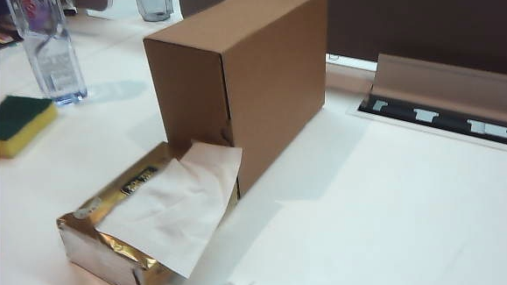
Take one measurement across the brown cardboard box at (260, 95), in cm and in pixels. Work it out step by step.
Actual size ≈ 18.5 cm
Edges: (219, 4), (284, 147)
Size in pixels = √((284 − 219)² + (147 − 4)²) = 157 px
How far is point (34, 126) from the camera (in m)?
0.54
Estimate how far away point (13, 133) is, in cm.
50.1
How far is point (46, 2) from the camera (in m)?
0.53
